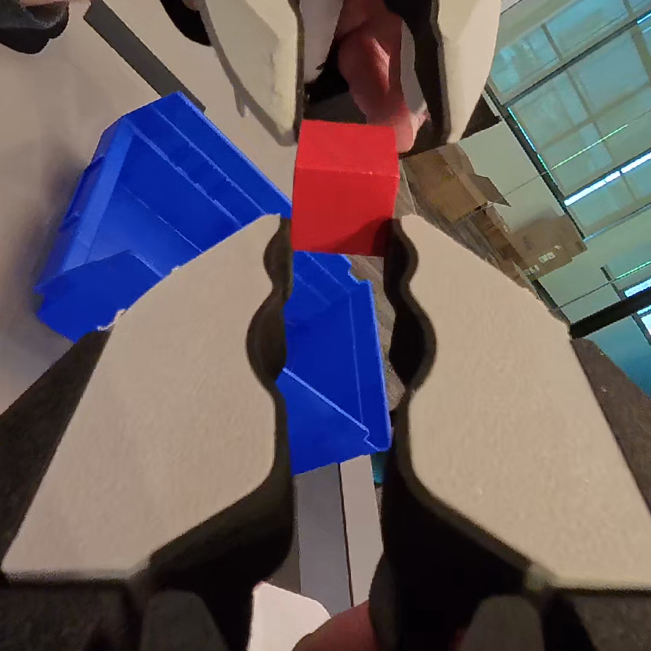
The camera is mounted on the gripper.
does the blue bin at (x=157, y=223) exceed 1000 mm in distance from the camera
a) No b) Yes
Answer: a)
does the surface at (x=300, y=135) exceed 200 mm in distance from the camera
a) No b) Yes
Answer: a)
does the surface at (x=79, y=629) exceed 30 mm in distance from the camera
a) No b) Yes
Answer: b)
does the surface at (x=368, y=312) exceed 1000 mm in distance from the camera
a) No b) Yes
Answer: a)
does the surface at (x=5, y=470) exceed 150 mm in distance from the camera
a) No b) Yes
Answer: a)
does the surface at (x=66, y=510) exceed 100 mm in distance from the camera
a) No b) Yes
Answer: a)
